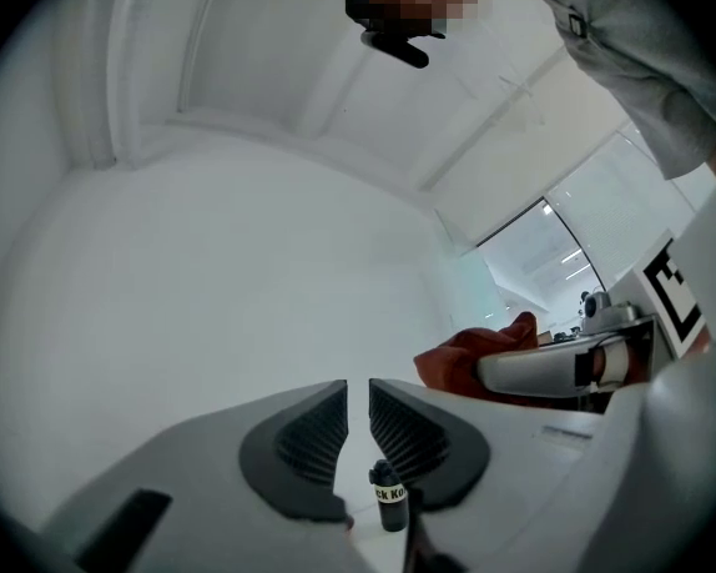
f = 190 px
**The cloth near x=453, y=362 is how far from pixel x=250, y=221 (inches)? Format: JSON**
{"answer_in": 33.0}

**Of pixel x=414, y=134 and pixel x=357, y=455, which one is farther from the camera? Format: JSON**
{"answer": "pixel x=414, y=134"}

